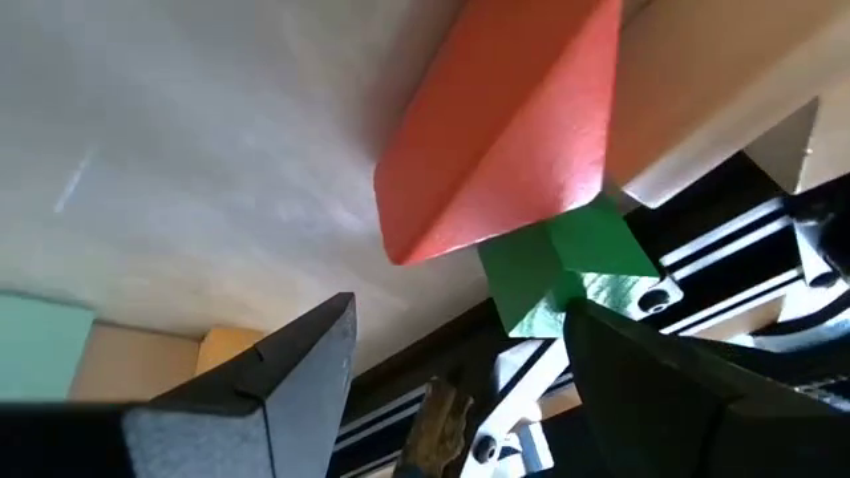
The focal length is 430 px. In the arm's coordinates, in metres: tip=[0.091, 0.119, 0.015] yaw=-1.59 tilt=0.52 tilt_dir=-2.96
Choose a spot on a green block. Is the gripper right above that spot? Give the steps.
Green block: pixel (571, 267)
Going straight down, the gripper lands at: (447, 230)
Offset right in the picture ≈ 0.025 m
Offset up in the picture ≈ 0.012 m (measured parallel to the ground, though from here the point appears below the landing spot)
Picture right, in the arm's axes = (cos(yaw), sin(yaw)) = (cos(-1.59), sin(-1.59)) = (-0.019, -1.000)
Picture up, in the arm's axes = (-sin(yaw), cos(yaw)) = (1.000, -0.019)
Move = offset right × picture right + offset up × picture up = 0.025 × (-0.019, -1.000) + 0.012 × (1.000, -0.019) = (0.012, -0.025) m
New position = tip + move = (0.091, 0.119) + (0.012, -0.025) = (0.103, 0.094) m
Distance to move = √(0.012² + (-0.025)²) = 0.028 m
Lined up (within 0.02 m)? 0.028 ≥ 0.02, so no
